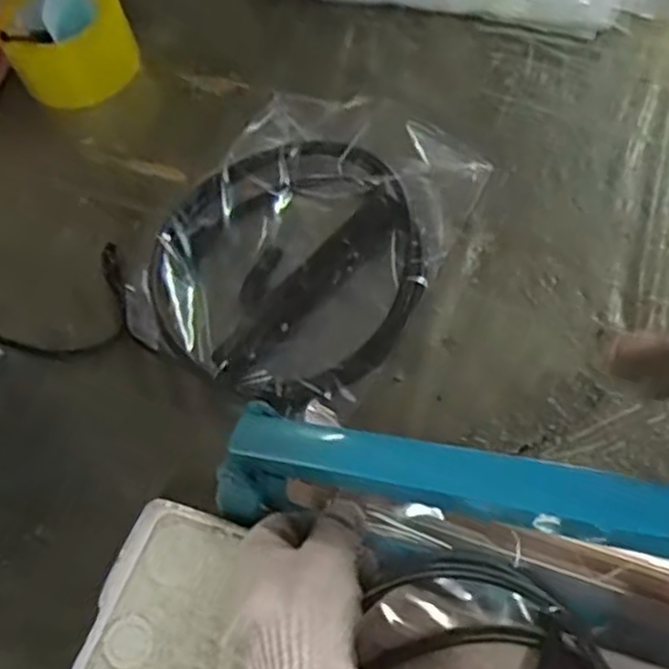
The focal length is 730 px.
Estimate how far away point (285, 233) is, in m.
0.597
